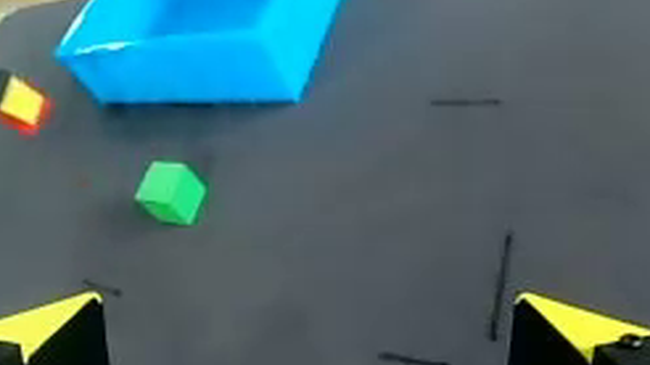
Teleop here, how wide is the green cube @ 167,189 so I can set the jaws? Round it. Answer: 5 centimetres
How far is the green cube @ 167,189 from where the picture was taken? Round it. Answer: 36 centimetres
